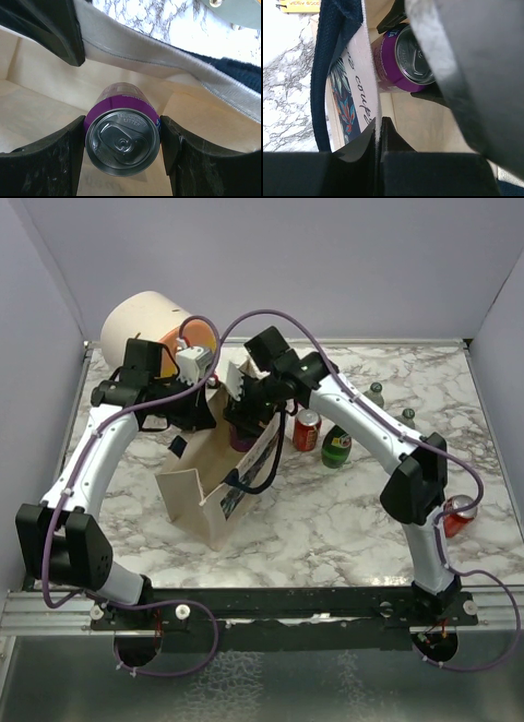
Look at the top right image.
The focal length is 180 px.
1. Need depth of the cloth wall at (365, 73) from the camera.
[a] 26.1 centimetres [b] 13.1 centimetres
[b] 13.1 centimetres
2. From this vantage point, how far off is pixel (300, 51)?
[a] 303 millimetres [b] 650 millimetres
[a] 303 millimetres
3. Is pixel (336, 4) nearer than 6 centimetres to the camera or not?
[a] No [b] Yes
[a] No
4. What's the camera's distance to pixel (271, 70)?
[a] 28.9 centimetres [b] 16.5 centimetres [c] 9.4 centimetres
[a] 28.9 centimetres
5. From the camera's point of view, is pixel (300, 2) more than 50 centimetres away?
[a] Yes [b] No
[b] No
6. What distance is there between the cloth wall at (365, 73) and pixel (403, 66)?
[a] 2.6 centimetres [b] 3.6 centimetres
[b] 3.6 centimetres
